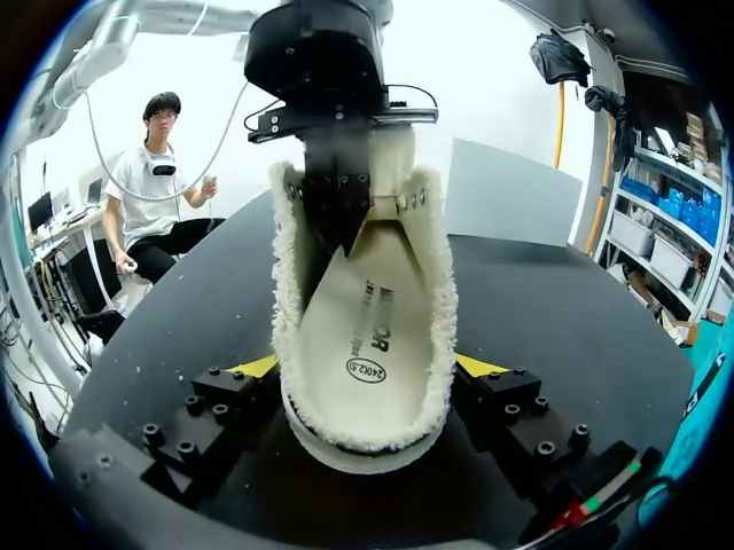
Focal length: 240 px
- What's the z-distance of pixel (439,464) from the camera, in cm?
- 8.0 centimeters
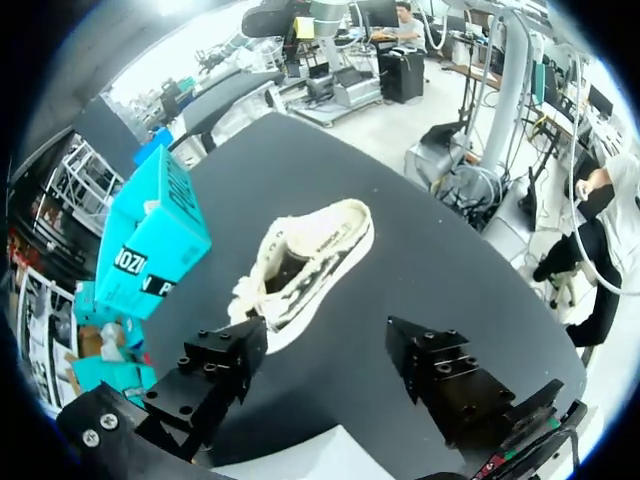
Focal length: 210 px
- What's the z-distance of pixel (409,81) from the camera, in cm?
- 154.2 centimeters
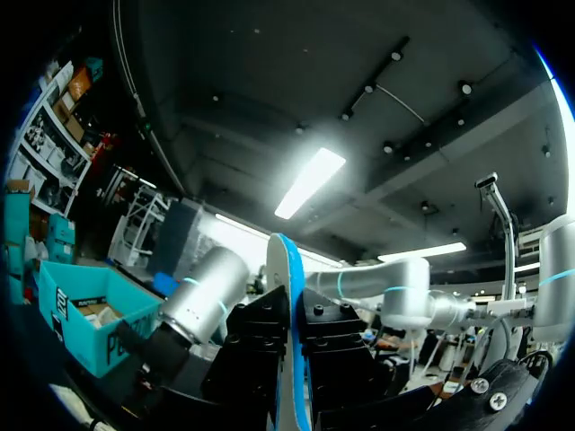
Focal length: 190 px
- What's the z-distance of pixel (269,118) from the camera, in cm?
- 212.2 centimeters
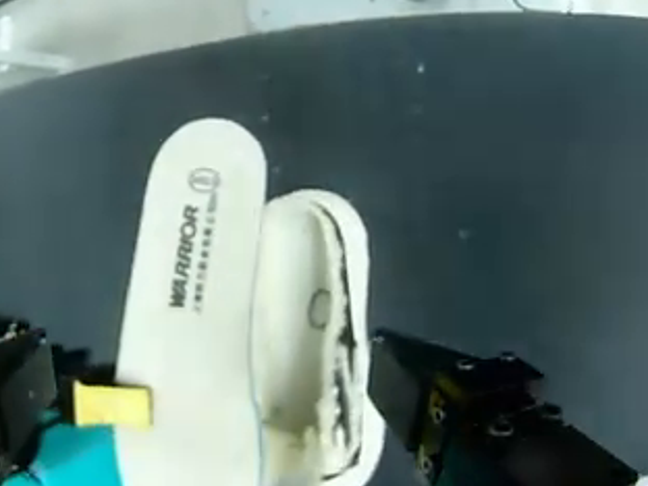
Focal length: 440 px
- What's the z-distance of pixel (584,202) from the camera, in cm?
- 26.7 centimeters
